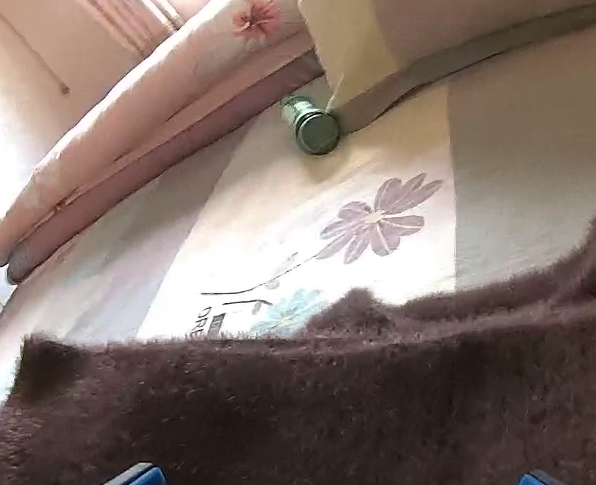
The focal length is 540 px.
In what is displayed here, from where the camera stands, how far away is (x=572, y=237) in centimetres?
27.9

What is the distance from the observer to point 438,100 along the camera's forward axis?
1.763 ft

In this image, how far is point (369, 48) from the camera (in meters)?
0.62

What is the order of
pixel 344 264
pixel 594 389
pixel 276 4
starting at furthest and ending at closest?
1. pixel 276 4
2. pixel 344 264
3. pixel 594 389

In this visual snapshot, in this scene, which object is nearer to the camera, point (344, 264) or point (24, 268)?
point (344, 264)

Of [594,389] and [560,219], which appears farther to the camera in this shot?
[560,219]

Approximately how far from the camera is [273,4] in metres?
0.81

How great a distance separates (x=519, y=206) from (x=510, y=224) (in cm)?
1.8

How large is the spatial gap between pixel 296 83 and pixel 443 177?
54.6cm

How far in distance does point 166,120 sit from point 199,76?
12.7 cm

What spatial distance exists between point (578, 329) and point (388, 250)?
0.22 meters

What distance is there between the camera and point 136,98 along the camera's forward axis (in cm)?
98.0

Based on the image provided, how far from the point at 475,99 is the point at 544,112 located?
0.10 meters

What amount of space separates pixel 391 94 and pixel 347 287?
12.05 inches

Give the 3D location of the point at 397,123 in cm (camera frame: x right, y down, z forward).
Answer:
(10.0, -12.6, 55.6)

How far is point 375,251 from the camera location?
39.6 centimetres

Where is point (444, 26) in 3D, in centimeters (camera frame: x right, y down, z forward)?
(15.7, -25.0, 57.4)

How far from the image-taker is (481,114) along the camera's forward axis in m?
0.46

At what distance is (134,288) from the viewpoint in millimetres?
689

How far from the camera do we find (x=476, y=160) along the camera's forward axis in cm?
40.6

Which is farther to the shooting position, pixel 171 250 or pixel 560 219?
pixel 171 250

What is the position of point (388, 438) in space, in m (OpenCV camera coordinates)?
(0.032, 0.069, 0.185)

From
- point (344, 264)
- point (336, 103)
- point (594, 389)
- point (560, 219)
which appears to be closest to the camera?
point (594, 389)
